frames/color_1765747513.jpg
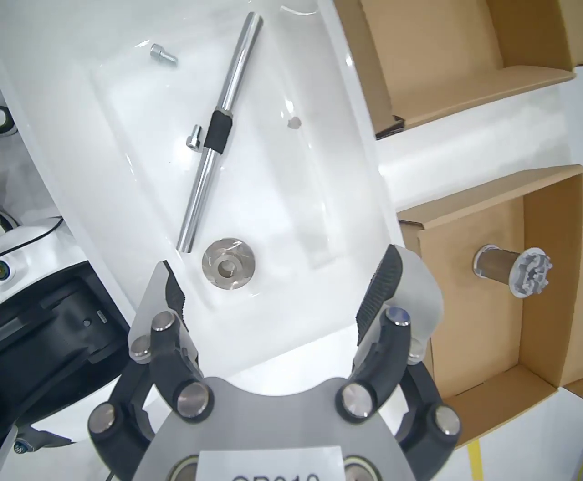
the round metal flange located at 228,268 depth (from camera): 0.232 m
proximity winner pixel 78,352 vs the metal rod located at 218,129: The metal rod located at 218,129
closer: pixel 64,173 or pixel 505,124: Pixel 64,173
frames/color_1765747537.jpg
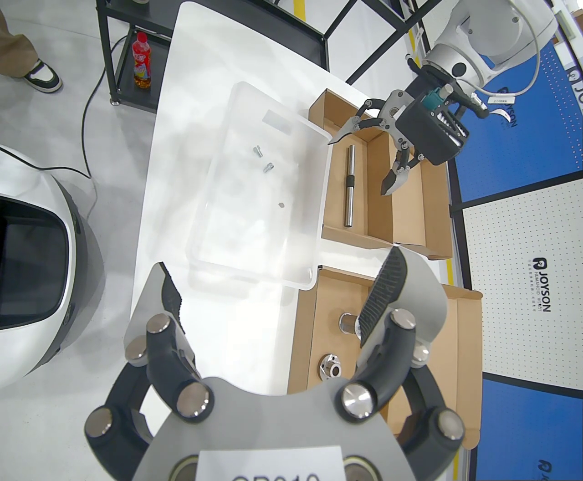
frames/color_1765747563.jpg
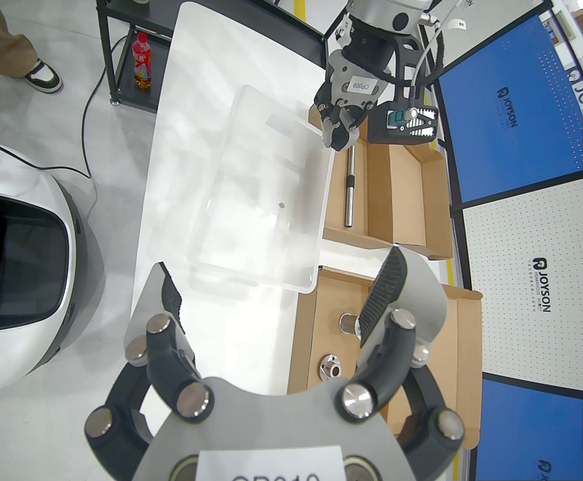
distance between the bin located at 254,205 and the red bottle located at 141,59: 0.851 m
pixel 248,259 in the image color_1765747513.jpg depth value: 0.236 m
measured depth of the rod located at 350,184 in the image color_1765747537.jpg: 0.524 m
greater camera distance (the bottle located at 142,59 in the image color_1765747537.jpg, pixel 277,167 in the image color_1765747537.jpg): The bottle located at 142,59 in the image color_1765747537.jpg
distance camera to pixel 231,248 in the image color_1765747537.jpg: 0.373 m
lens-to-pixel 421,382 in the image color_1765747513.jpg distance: 0.073 m
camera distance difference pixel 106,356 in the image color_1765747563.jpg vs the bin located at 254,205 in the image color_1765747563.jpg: 0.346 m
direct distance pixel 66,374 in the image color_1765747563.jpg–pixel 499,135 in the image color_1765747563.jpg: 2.185 m
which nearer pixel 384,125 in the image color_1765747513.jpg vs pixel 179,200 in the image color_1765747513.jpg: Pixel 384,125 in the image color_1765747513.jpg
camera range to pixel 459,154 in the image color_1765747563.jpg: 1.310 m
